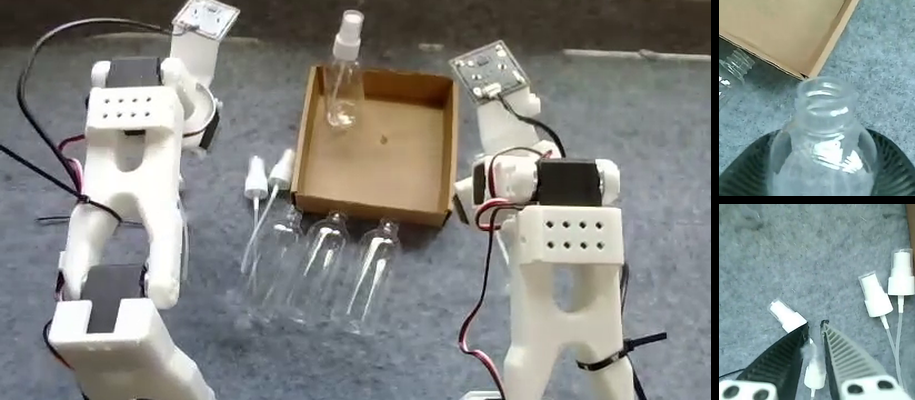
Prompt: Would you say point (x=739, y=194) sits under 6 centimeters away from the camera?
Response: No

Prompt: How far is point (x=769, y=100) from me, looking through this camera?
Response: About 23.7 centimeters.

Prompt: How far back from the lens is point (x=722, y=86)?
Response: Maybe 23.3 centimeters.

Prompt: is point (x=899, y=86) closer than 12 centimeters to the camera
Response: No

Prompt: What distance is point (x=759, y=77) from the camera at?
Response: About 23.4 centimeters.

